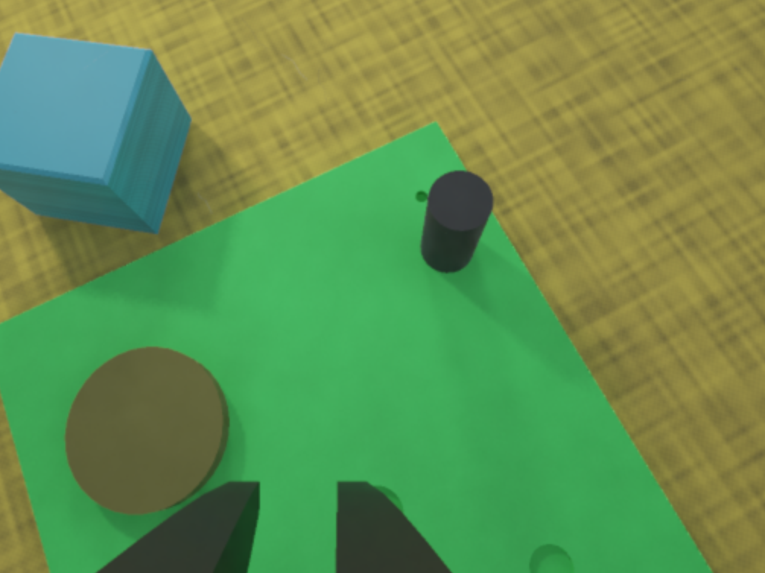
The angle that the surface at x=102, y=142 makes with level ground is 0 degrees.
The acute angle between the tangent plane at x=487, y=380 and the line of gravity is 90 degrees.
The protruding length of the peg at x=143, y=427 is 1.0 centimetres.
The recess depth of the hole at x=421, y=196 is 0.4 centimetres.
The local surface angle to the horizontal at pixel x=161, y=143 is 90 degrees.
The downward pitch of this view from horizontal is 76 degrees.
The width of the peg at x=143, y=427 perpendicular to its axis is 5.4 centimetres.
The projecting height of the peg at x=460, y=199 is 4.8 centimetres.
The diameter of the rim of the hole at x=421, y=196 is 0.5 centimetres.
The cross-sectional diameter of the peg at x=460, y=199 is 2.0 centimetres.
